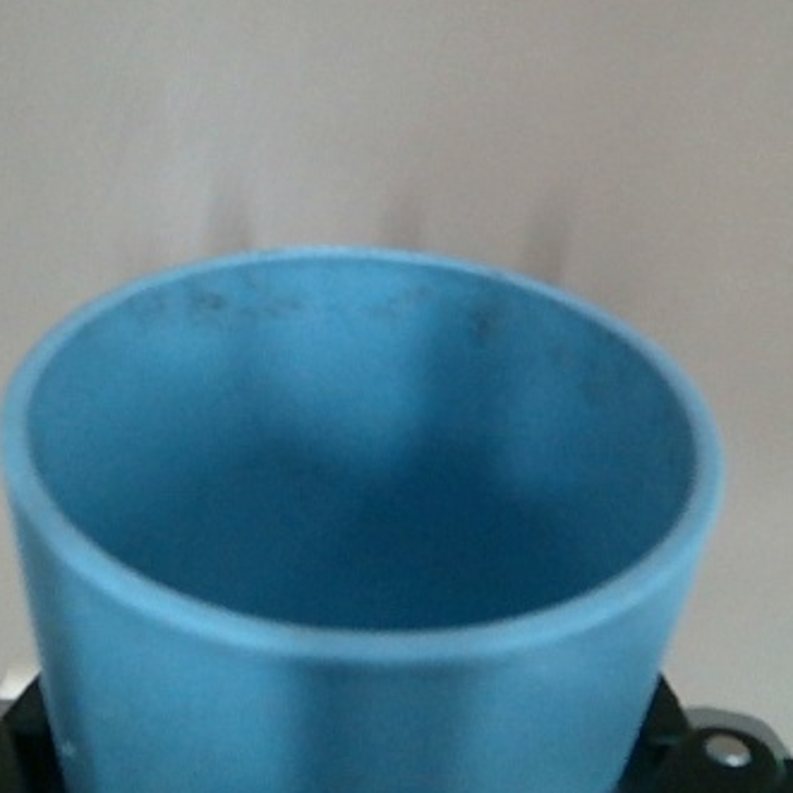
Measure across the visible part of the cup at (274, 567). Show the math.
Actual span ≈ 7.2 cm
Endpoints: (22, 567), (693, 567)
Span in the image = 693 − 22 = 671 px
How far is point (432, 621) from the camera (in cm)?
17.2
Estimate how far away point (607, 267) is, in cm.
48.1
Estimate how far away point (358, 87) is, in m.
0.421
